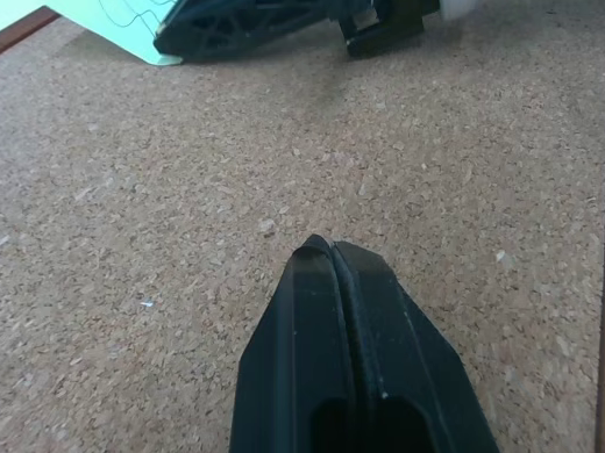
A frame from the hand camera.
What's the camera's distance to the spot at pixel <93, 338>?
A: 0.104 metres
B: 0.472 metres
C: 1.006 metres
D: 0.222 metres
A
Can you tell me whether the spot at pixel <590, 191> or the spot at pixel <182, 158> is closer to the camera?
A: the spot at pixel <182, 158>
B: the spot at pixel <590, 191>
B
The spot at pixel <590, 191> is how far from the spot at pixel <481, 392>?
A: 0.064 metres
B: 0.117 metres
A
Depth to the spot at pixel <481, 392>, please.
A: 0.088 metres
B: 0.157 metres
A
how far the spot at pixel <93, 338> from the spot at pixel <13, 254>
A: 0.042 metres
B: 0.071 metres
A
Estimate depth: the spot at pixel <593, 308>.
A: 0.097 metres
B: 0.052 metres
C: 0.178 metres
A
